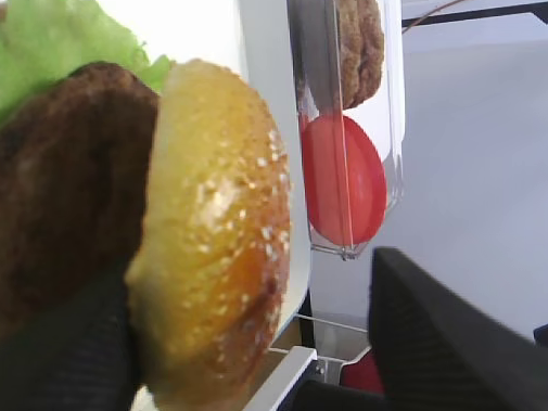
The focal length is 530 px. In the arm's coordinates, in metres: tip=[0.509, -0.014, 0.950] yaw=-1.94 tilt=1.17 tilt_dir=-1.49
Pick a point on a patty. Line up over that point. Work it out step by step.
Patty: pixel (61, 193)
Spot straight below the gripper: (260, 307)
Offset right in the image ≈ -0.009 m
Offset up in the image ≈ 0.026 m
Image right, in the arm's axes = (cos(yaw), sin(yaw)) = (cos(-1.94), sin(-1.94)) = (-0.361, -0.933)
Image up, in the arm's axes = (-sin(yaw), cos(yaw)) = (0.933, -0.361)
Move = offset right × image right + offset up × image up = -0.009 × (-0.361, -0.933) + 0.026 × (0.933, -0.361) = (0.028, -0.001) m
Goal = tip + move = (0.509, -0.014) + (0.028, -0.001) = (0.537, -0.015) m
Length of the move = √(0.028² + (-0.001)²) = 0.028 m
Lined up already (within 0.02 m)? 0.028 ≥ 0.02, so no
